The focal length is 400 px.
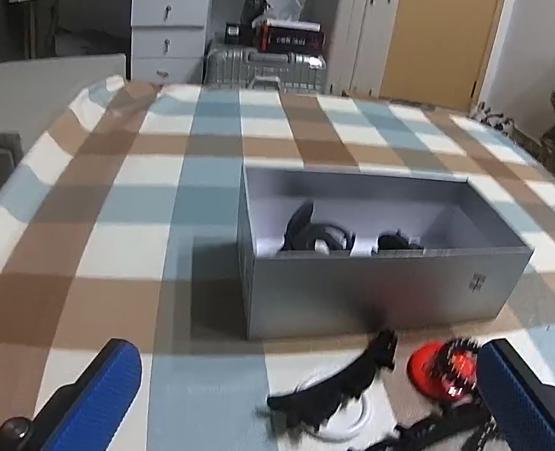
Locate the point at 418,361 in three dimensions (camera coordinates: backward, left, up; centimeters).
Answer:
(-21.4, -8.3, -8.1)

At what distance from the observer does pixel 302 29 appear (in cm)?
139.7

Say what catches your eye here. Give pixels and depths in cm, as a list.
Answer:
- grey box (371, 281): 20.9 cm

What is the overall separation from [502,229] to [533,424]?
215 millimetres

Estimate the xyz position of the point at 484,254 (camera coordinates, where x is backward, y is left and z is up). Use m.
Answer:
(-0.212, -0.122, -0.017)

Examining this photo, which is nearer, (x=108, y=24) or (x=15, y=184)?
(x=15, y=184)

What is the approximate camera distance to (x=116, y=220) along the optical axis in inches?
12.04

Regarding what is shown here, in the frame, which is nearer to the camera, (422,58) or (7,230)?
(7,230)

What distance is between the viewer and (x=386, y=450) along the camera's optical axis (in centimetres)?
16.5

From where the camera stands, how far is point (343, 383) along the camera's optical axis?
0.623ft

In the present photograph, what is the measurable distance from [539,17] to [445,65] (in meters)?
0.71

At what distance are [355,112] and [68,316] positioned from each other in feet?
1.69

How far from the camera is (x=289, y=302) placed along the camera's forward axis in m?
0.21

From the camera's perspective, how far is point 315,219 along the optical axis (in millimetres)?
296

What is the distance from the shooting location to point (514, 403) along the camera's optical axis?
7.8 centimetres

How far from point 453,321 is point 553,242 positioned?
21.2cm

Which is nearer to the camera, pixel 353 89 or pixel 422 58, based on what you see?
pixel 353 89

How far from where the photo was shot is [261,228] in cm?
29.4
